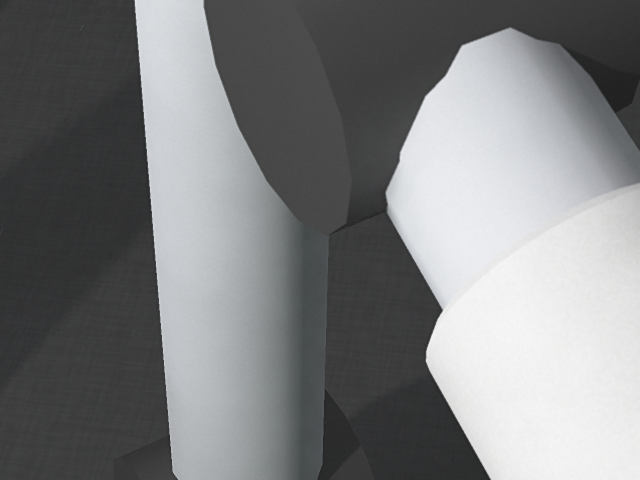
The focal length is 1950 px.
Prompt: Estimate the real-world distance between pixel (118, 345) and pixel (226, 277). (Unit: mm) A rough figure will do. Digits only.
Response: 366

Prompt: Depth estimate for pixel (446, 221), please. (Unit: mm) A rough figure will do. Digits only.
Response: 411

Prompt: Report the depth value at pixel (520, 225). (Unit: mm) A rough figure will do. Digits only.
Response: 401

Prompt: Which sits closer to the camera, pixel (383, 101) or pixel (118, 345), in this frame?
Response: pixel (383, 101)

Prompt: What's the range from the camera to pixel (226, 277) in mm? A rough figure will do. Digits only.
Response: 577

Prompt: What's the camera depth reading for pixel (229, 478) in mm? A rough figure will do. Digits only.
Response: 662

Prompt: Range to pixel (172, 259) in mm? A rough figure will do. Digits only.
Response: 582

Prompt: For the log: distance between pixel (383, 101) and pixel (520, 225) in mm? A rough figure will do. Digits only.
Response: 40

